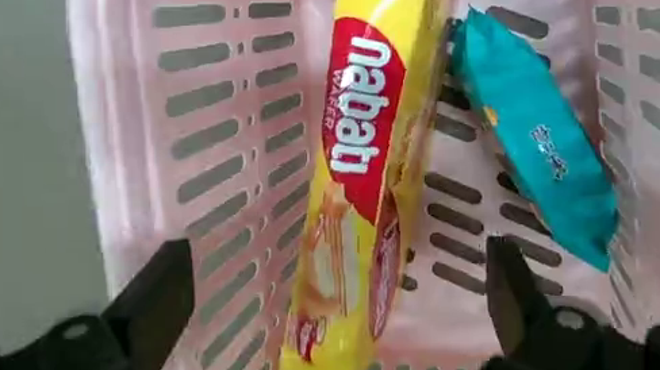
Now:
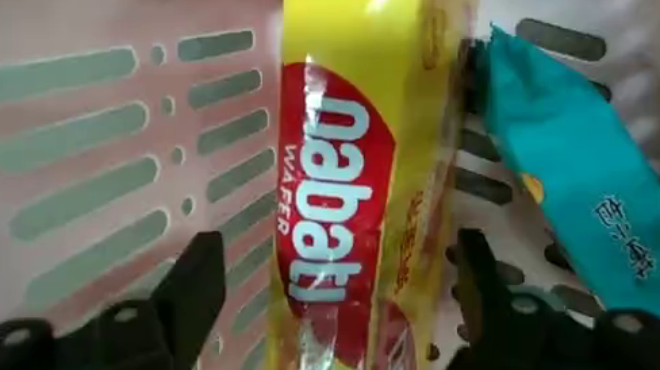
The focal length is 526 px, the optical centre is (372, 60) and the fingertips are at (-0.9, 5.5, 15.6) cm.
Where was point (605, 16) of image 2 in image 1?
[547, 7]
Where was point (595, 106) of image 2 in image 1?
[536, 63]
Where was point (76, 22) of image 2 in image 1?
out of view
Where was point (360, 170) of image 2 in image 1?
[382, 87]
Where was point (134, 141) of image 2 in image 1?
[223, 68]
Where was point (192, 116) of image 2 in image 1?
[254, 57]
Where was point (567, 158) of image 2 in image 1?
[514, 97]
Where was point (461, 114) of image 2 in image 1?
[442, 73]
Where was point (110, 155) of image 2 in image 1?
[210, 75]
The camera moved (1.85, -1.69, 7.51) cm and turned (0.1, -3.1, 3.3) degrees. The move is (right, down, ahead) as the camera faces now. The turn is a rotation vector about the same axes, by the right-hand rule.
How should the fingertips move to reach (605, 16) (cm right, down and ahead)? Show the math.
Same point in image 1: (547, 7)
Lens distortion: small
Without the rotation = (547, 7) rotated by (-0.1, 3.1, -3.3) degrees = (576, -4)
Disparity in x = 576 - 605 = -29 px
Pixels from centre = 576 - 372 = 204 px
Depth = (focal length × move right - pixels from centre × move ahead) / disparity = (526 × 1.85 - 204 × 7.51) / (-29) = (973.1 - 1532.04) / (-29) = -558.94 / (-29) = 19.3 cm
Right of the camera = (x - centre x) × depth / focal length = (605 - 372) × 19.3 / 526 = 8.5 cm
Down from the camera = (y - centre y) × depth / focal length = (16 - 60) × 19.3 / 526 = -1.6 cm
Offset = (right, down, depth) - fingertips = (8.5, -1.6, 19.3) - (-0.9, 5.5, 15.6) = (9.4, -7.1, 3.7) cm
If I closed now, would that point be between the fingertips? no
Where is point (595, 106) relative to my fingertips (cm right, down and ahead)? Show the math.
Same point in image 1: (536, 63)
Lens distortion: small
Without the rotation = (536, 63) rotated by (-0.1, 3.1, -3.3) degrees = (568, 54)
Disparity in y = 54 - 106 = -52 px
Pixels from centre = 54 - 60 = -6 px
Depth = (focal length × move down - pixels from centre × move ahead) / disparity = (526 × (-1.69) - (-6) × 7.51) / (-52) = (-888.94 - (-45.06)) / (-52) = -843.88 / (-52) = 16.2 cm
Right of the camera = (x - centre x) × depth / focal length = (595 - 372) × 16.2 / 526 = 6.9 cm
Down from the camera = (y - centre y) × depth / focal length = (106 - 60) × 16.2 / 526 = 1.4 cm
Offset = (right, down, depth) - fingertips = (6.9, 1.4, 16.2) - (-0.9, 5.5, 15.6) = (7.8, -4.1, 0.6) cm
If I closed now, would that point be between the fingertips? no
